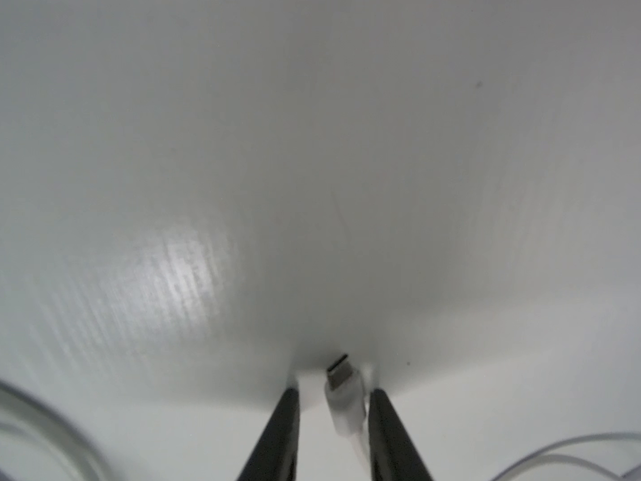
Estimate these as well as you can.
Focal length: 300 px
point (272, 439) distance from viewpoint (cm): 7.4
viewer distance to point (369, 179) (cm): 6.8
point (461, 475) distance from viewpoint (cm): 12.6
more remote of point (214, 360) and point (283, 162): point (214, 360)
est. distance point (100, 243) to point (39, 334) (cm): 3.2
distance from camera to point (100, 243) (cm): 7.0
